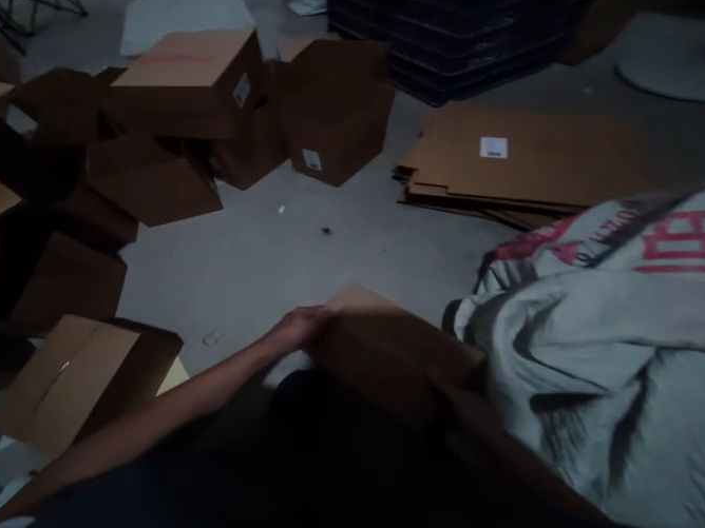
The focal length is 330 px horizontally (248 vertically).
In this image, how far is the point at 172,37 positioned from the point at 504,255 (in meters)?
0.850

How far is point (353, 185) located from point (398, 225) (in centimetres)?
19.1

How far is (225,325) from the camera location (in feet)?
2.344

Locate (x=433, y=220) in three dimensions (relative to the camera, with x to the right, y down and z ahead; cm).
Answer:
(18.5, -13.9, 81.5)

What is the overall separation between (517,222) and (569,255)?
0.754 feet

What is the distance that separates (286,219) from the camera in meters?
0.820

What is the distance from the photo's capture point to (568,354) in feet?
1.615

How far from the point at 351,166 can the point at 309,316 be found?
547mm

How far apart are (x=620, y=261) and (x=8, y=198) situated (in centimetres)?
88.2

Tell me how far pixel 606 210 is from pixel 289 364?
0.688 metres

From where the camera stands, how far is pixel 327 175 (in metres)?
0.832

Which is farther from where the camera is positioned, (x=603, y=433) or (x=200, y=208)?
(x=200, y=208)

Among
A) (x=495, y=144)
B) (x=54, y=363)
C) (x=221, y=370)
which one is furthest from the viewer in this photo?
(x=495, y=144)

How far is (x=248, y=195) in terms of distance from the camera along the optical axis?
33.89 inches

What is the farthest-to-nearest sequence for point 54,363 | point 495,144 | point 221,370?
point 495,144
point 54,363
point 221,370

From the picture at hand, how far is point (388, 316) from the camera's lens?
1.724ft

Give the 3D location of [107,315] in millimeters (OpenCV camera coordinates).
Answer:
(-553, 161, 687)

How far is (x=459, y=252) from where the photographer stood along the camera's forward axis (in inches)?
30.64

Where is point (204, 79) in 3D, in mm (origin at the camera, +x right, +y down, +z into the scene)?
(-243, -413, 464)

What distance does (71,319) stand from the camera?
506 mm

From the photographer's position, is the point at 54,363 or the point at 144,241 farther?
the point at 144,241

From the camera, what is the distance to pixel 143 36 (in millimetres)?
744
